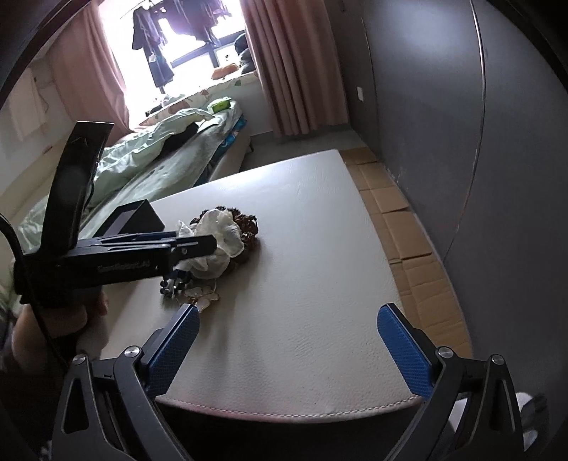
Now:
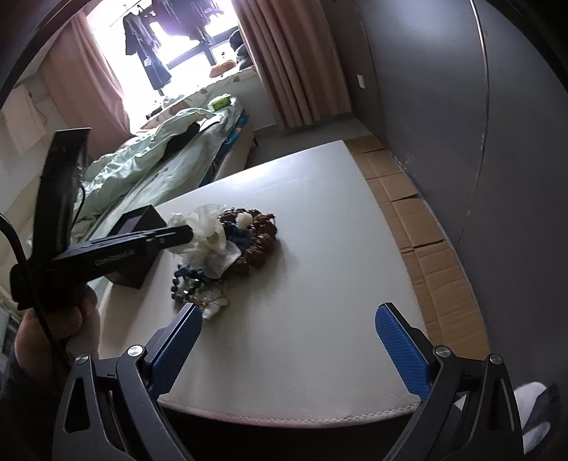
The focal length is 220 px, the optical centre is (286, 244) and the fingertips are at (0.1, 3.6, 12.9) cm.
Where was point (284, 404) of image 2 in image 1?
[268, 399]
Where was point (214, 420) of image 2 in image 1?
[197, 413]
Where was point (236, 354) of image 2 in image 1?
[222, 349]
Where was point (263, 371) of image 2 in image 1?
[248, 366]
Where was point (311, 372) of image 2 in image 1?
[296, 368]
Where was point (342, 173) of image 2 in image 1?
[334, 182]
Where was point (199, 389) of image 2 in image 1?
[185, 383]
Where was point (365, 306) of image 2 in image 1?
[351, 308]
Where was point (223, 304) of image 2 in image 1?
[214, 299]
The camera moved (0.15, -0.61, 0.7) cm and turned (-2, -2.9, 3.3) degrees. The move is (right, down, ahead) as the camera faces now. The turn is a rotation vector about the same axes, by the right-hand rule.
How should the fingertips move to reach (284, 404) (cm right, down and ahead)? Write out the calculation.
Same point in image 1: (268, 399)
Lens distortion: too large to triangulate
Depth by eye ≈ 11.8 cm
Right of the camera ≈ -0.2 cm
Down from the camera ≈ 10.7 cm
From the fingertips = (right, down, depth) - fingertips = (-0.2, 10.7, 11.8) - (0.1, 3.6, 12.9) = (-0.3, 7.1, -1.1) cm
Would closing now pinch that exact spot? no
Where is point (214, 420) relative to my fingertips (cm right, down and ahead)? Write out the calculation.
Same point in image 1: (197, 413)
Lens distortion: too large to triangulate
Depth by eye ≈ 12.1 cm
Right of the camera ≈ -5.5 cm
Down from the camera ≈ 13.6 cm
From the fingertips = (right, down, depth) - fingertips = (-5.5, 13.6, 12.1) - (0.1, 3.6, 12.9) = (-5.6, 10.0, -0.8) cm
Would closing now pinch that exact spot? no
